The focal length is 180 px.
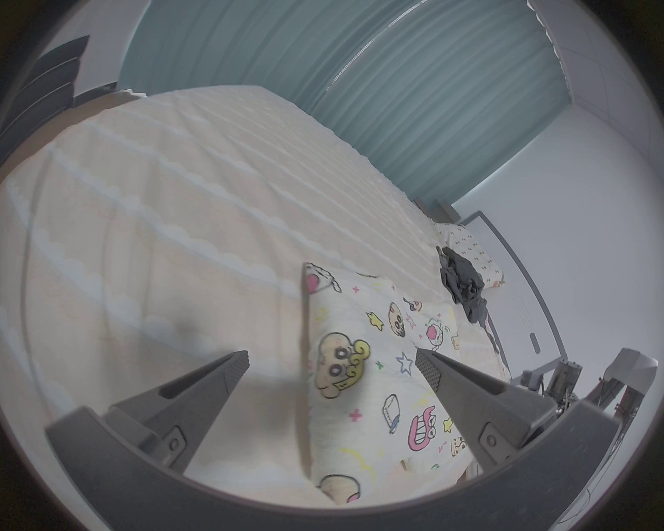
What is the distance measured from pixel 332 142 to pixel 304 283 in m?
0.793

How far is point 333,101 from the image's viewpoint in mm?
962

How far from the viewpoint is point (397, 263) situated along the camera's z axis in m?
0.390

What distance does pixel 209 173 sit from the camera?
18.1 centimetres

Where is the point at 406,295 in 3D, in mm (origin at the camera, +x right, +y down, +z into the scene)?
(148, 58, 333)

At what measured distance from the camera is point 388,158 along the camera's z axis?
52.08 inches

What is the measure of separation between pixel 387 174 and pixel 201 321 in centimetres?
168.9

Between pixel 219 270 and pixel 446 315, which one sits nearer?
pixel 219 270

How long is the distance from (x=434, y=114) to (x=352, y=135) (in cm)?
69.1

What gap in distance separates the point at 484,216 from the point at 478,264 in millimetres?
609

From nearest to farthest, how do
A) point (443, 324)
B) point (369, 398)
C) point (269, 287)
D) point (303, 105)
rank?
point (369, 398), point (269, 287), point (443, 324), point (303, 105)

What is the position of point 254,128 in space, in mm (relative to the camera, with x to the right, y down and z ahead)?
(-175, -317, 330)

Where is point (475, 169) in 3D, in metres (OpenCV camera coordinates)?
(1.453, -0.970, 1.361)

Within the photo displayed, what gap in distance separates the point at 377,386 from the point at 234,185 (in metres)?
0.258

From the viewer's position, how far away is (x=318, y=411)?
9.9 cm

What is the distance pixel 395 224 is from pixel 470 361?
0.487 metres

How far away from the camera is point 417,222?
0.887 m

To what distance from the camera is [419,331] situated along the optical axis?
0.232 m

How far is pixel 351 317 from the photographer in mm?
144

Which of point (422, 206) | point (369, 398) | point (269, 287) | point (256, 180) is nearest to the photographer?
point (369, 398)

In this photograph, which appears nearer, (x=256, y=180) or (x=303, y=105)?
(x=256, y=180)

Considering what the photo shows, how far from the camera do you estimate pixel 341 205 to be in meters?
0.363

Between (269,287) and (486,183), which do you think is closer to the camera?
(269,287)
